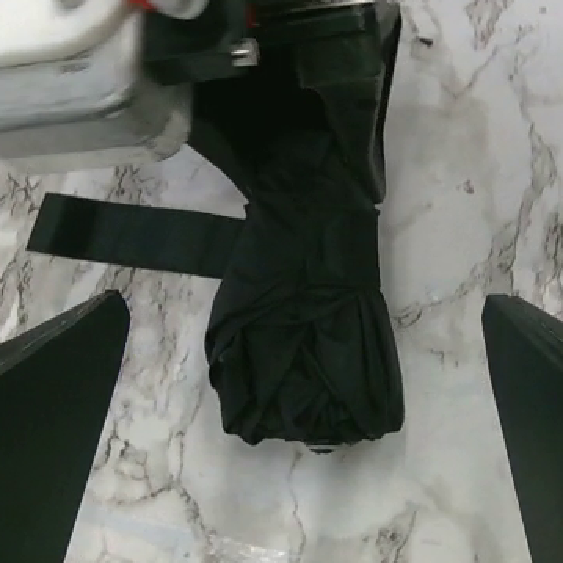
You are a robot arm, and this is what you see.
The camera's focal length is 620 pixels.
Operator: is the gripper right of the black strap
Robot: yes
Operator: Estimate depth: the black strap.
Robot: 287 mm
